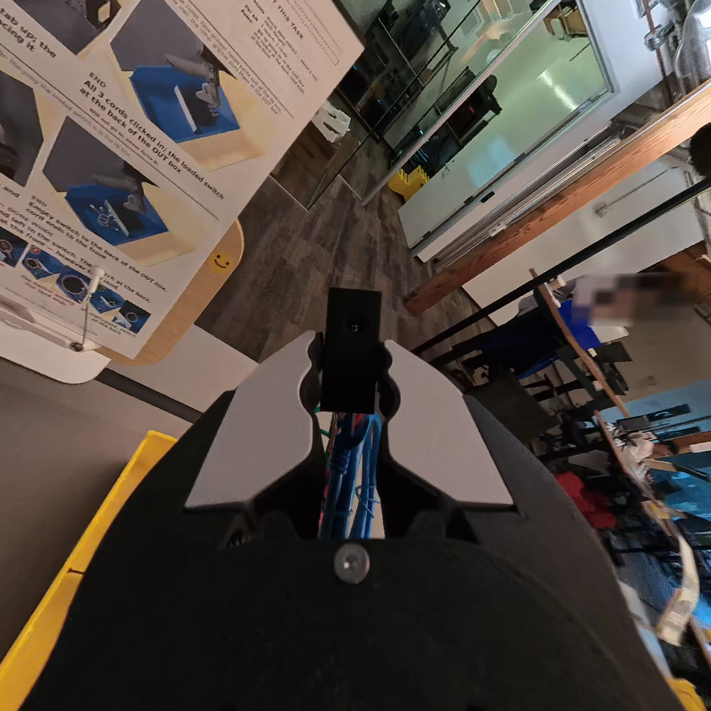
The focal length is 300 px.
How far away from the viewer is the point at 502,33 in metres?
3.827

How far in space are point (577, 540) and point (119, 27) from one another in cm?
41.0

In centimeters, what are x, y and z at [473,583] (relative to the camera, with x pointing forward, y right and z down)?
(4.8, 1.9, 3.6)

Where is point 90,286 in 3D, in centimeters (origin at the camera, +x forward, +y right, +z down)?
(30.1, -26.7, -6.9)

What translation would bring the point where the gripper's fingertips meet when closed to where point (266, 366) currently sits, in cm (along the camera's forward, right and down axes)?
(-3.8, -3.1, 1.1)

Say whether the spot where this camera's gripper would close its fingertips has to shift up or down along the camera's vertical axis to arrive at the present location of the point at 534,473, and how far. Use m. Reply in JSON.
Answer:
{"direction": "down", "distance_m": 0.034}

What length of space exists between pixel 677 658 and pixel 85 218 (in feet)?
15.965

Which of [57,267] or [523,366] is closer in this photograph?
[57,267]

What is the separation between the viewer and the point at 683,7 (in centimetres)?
205.0

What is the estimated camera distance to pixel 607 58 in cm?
260.6

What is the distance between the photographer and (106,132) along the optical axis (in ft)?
0.833

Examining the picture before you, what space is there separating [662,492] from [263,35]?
6257mm

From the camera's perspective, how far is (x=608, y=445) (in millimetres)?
3435

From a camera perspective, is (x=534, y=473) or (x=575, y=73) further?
(x=575, y=73)

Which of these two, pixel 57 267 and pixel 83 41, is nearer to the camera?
pixel 83 41

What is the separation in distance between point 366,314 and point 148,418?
49.0 cm

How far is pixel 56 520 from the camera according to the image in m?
0.353

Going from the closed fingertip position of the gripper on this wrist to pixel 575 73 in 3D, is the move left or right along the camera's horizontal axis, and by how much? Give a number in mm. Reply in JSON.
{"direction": "right", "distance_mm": 2298}

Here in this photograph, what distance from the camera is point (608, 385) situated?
7.276ft

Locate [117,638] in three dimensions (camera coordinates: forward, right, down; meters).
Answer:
(0.042, -0.034, 0.040)

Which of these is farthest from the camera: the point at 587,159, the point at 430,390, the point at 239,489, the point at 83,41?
the point at 587,159

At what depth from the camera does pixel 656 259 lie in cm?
442.2

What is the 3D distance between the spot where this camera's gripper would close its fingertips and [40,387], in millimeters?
488

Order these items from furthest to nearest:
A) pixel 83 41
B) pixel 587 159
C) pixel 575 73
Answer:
pixel 587 159 > pixel 575 73 > pixel 83 41

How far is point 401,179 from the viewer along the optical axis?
4806mm

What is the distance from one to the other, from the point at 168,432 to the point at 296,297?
5.239ft

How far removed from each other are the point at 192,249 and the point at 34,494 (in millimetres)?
346
